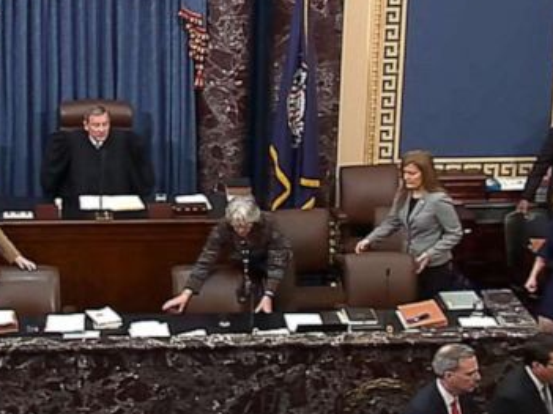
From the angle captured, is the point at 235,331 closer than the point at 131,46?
Yes

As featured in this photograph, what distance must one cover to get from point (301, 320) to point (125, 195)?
3.13 meters

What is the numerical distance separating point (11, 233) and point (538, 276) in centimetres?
345

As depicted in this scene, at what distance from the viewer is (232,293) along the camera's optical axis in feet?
30.2

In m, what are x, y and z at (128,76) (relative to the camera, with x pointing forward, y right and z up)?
(12.09, -1.14, 1.01)

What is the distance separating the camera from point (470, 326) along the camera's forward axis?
8.54 m

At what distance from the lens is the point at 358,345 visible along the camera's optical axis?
8338 mm

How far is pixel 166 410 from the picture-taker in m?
8.31

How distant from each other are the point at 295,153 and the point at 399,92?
105cm

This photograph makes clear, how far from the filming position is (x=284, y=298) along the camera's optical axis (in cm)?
948

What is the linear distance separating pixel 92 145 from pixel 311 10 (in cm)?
198

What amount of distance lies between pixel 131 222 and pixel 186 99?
1.83 meters

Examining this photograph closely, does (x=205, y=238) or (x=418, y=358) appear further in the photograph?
(x=205, y=238)

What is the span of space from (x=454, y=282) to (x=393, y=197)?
1.67 meters

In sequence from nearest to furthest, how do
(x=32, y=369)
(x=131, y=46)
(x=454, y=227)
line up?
(x=32, y=369), (x=454, y=227), (x=131, y=46)

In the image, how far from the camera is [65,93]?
12043 millimetres

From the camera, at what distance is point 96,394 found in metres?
8.22

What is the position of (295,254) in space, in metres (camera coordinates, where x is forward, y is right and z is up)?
(10.63, 0.12, -0.32)

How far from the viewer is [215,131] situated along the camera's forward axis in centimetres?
1222

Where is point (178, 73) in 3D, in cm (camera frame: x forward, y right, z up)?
(1213, -75, 103)

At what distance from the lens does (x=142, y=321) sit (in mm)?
8525

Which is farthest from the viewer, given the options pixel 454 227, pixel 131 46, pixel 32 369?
pixel 131 46

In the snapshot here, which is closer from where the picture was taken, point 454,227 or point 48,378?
point 48,378
